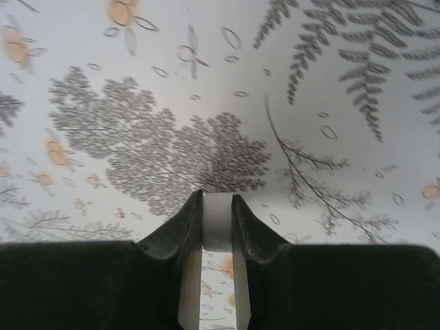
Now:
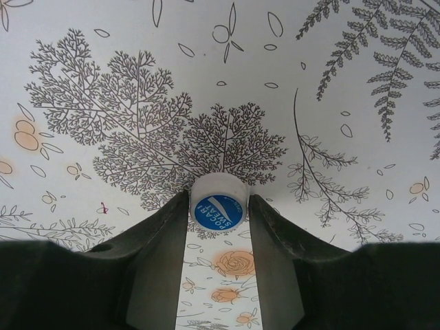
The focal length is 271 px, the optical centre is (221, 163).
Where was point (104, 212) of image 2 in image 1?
[122, 217]
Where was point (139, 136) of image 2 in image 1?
[137, 149]
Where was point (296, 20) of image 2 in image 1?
[250, 31]
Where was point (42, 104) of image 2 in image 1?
[62, 128]
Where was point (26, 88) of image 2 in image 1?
[49, 116]
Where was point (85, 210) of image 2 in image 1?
[107, 215]
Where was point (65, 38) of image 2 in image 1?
[68, 74]
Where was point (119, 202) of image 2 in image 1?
[132, 208]
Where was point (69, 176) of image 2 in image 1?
[90, 185]
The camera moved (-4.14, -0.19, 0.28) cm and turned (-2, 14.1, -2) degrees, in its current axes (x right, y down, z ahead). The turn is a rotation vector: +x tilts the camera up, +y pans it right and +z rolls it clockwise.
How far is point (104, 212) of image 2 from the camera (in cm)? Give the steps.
Match in image 1: (122, 217)
Lens distortion: small
Corrected for the turn = (122, 217) rotated by (2, -14.1, 2) degrees = (36, 209)
Parallax in x = 36 − 104 = -68 px
Pixels from centre = 36 − 221 = -185 px
Depth = (focal length × move right − pixels from centre × move ahead) / parallax = (271 × (-4.14) − (-185) × 0.28) / (-68) = (-1121.94 − (-51.8)) / (-68) = -1070.14 / (-68) = 15.7 cm
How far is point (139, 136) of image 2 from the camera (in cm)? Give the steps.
Match in image 1: (137, 149)
Lens distortion: small
Corrected for the turn = (137, 149) rotated by (2, -14.1, 2) degrees = (57, 133)
Parallax in x = 57 − 139 = -82 px
Pixels from centre = 57 − 221 = -164 px
Depth = (focal length × move right − pixels from centre × move ahead) / parallax = (271 × (-4.14) − (-164) × 0.28) / (-82) = (-1121.94 − (-45.92)) / (-82) = -1076.02 / (-82) = 13.1 cm
